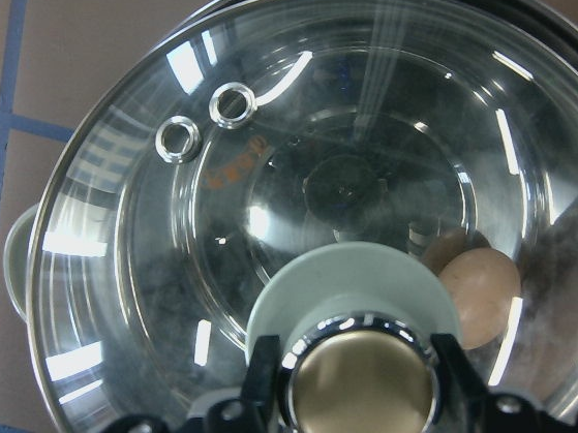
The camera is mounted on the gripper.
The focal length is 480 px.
Question: What left/right and up/down correction puts the egg at column 481, row 278 dead ahead of the jaws, in cm? Roughly is fine. Use a full sentence.
Answer: The end effector points straight at the egg at column 481, row 278 after shifting 7 cm right and 0 cm up.

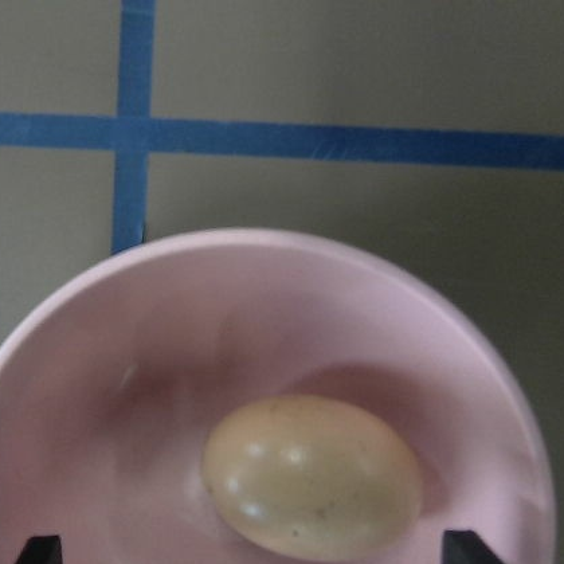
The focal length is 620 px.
Question: What left/right and up/down correction puts the egg dead ahead of the jaws, in cm? Roughly is fine. Use a full sentence.
Answer: The end effector points straight at the egg after shifting 2 cm right and 2 cm up.

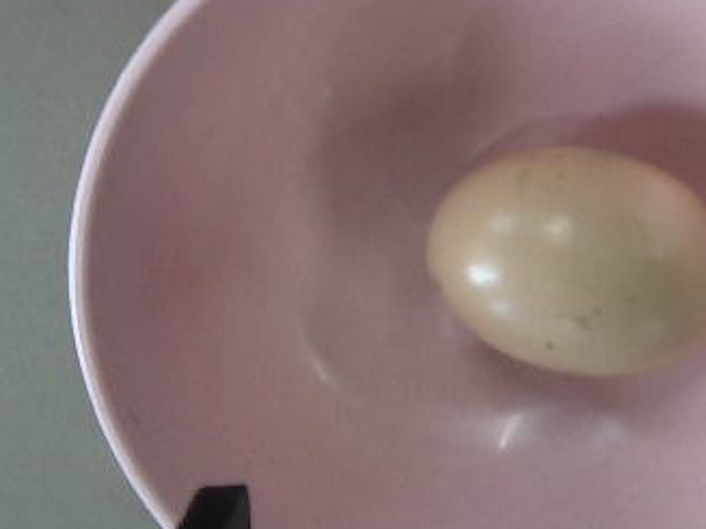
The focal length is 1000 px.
Question: What left/right and up/down correction puts the egg dead ahead of the jaws, in cm? Roughly is fine. Use a full sentence.
Answer: The end effector points straight at the egg after shifting 1 cm right and 4 cm up.

